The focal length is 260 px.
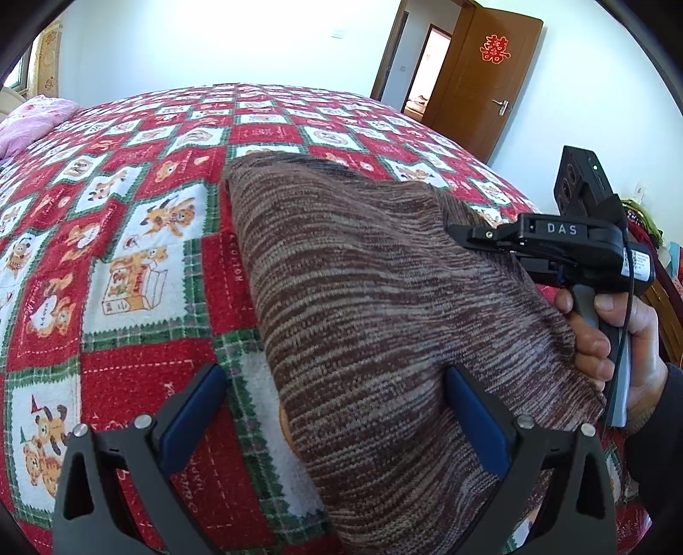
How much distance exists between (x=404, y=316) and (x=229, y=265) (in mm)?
104

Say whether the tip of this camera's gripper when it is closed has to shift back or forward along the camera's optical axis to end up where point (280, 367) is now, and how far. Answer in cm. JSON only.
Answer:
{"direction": "back", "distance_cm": 4.8}

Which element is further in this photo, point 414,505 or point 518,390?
point 518,390

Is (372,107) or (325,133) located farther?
(372,107)

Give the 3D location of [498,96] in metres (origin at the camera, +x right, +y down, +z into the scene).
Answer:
(1.378, -1.625, 1.390)

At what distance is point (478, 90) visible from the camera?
153.7 centimetres

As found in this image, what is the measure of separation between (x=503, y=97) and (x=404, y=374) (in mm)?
2469

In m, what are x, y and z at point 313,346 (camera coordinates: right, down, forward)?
(-0.006, 0.018, 0.082)

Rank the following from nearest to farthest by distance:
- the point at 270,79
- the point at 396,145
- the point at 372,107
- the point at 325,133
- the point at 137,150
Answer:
1. the point at 137,150
2. the point at 325,133
3. the point at 396,145
4. the point at 372,107
5. the point at 270,79

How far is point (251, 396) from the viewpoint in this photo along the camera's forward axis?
0.338 feet

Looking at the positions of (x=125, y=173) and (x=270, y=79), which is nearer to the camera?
(x=125, y=173)

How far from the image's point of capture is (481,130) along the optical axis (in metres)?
1.701

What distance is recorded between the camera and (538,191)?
1.471 m

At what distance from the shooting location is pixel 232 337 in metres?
0.119

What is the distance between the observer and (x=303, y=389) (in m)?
0.077

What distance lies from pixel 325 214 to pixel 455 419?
108mm

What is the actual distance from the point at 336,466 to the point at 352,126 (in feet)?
1.743

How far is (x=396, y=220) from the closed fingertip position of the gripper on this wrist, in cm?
10.1

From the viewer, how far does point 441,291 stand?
129mm

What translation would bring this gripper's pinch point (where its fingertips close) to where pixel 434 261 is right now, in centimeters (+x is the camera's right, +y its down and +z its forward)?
(5.9, -5.2, 1.3)

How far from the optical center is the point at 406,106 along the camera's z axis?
3.422m

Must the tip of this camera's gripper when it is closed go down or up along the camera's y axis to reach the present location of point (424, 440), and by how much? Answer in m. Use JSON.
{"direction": "down", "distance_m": 0.019}

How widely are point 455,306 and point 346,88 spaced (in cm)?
229.2

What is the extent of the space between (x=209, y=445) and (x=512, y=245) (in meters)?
0.204

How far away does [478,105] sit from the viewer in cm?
161.3

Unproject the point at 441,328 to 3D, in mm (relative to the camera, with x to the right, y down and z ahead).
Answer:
(50, 18, 115)

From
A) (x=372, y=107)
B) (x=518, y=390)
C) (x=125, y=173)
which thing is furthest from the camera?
(x=372, y=107)
